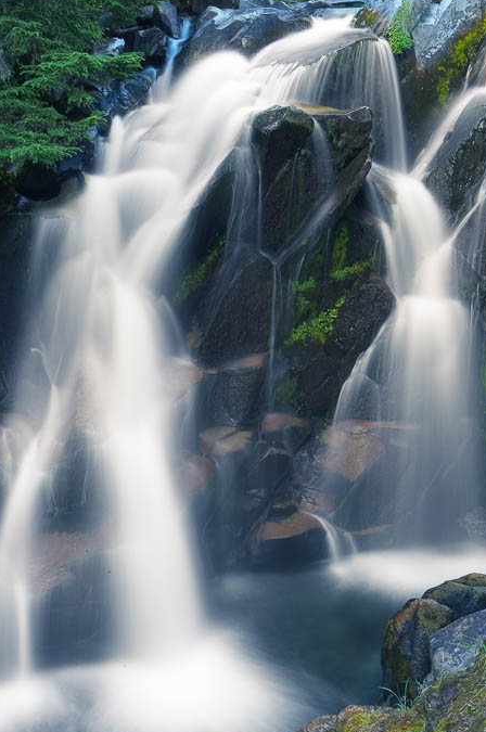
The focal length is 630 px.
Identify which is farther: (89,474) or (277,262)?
(277,262)

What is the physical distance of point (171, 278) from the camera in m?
9.26

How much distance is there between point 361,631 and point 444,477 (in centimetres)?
324

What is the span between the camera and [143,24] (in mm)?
13810

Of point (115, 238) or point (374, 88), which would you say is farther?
point (374, 88)

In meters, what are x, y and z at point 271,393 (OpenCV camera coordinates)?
(0.43, 0.41, 9.40)

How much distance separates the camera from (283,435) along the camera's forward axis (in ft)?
30.6

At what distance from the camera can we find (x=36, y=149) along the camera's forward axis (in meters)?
8.14

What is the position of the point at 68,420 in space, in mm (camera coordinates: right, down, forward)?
(-2285, 715, 8229)

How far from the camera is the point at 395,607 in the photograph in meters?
7.97

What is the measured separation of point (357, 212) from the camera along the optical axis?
9825 millimetres

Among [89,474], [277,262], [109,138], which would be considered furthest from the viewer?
[109,138]

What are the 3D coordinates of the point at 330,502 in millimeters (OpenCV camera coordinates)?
(1312, 2058, 9420)

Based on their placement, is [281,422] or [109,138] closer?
[281,422]

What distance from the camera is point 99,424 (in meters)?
8.22

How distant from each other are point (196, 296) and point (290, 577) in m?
4.28

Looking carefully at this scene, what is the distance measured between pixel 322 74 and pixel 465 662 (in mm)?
10117

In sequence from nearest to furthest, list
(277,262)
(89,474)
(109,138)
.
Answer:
1. (89,474)
2. (277,262)
3. (109,138)

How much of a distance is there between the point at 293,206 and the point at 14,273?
4.08 meters

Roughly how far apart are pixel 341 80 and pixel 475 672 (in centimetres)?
1043

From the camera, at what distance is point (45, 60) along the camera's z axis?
934cm

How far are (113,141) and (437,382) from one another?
22.7 ft

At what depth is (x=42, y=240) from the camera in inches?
354
